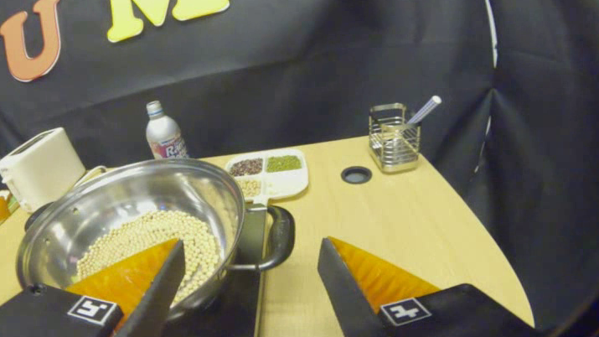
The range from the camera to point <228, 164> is 53.0 cm.
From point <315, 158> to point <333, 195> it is 13.5 cm.
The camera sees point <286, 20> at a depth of 54.7 cm.
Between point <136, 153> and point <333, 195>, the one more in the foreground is point <333, 195>.
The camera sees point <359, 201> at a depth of 39.3 cm.
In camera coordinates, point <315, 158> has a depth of 52.7 cm.
